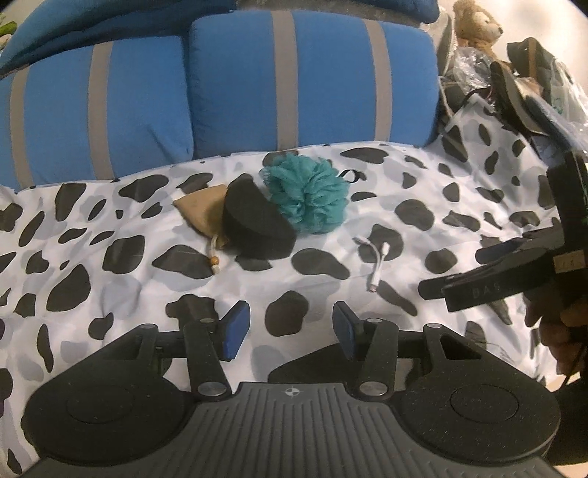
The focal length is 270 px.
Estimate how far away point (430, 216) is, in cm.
41.7
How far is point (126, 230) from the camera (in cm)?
36.6
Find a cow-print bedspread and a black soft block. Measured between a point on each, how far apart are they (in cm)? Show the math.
Cow-print bedspread: at (96, 259), depth ~ 32.3 cm
Black soft block: at (254, 226), depth ~ 32.7 cm
Offset in the image plane ~ 24.2 cm
Depth offset = 32.7 - 32.3 = 0.4 cm
Distance = sqrt(offset in the image plane**2 + depth offset**2) = sqrt(24.2**2 + 0.4**2) = 24.2 cm
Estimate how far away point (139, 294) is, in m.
0.292
